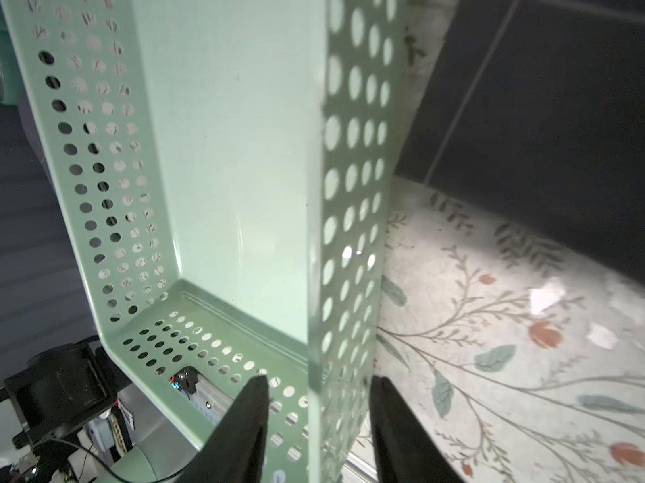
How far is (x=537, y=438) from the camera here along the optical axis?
142mm

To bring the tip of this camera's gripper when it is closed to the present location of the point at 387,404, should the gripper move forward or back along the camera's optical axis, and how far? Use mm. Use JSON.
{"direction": "back", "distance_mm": 18}

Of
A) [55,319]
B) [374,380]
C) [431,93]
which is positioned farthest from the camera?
[55,319]

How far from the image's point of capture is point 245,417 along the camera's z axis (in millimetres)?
74

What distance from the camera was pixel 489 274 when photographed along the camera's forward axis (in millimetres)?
133

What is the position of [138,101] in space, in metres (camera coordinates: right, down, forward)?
(-0.153, -0.109, 0.224)

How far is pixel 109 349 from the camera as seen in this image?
23.5cm

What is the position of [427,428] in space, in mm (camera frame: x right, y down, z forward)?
(69, 114, 179)

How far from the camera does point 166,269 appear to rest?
10.90 inches

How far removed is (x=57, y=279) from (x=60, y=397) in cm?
32.6

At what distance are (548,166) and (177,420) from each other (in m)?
0.250

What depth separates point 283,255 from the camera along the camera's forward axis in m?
0.195

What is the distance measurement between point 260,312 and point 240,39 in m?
0.186

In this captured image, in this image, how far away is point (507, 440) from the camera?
0.151m

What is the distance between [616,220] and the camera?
96mm

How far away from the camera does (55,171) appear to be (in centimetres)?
19.3

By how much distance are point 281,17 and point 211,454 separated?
176 millimetres

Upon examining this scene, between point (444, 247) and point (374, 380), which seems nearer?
point (374, 380)

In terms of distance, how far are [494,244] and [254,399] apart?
0.120 meters

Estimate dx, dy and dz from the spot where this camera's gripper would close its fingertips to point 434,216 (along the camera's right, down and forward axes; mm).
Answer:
(57, -61, 44)

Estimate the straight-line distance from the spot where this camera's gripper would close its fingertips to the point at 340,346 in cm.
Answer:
2.4

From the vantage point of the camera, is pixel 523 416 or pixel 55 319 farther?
pixel 55 319

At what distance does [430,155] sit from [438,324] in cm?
8.9

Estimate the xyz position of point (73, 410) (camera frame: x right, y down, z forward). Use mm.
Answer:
(-288, 183, 317)

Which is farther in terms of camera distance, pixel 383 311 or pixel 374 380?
pixel 383 311

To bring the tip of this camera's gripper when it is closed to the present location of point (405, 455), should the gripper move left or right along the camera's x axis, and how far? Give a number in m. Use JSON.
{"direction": "right", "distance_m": 0.018}

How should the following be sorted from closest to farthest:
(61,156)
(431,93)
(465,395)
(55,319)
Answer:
(431,93), (465,395), (61,156), (55,319)
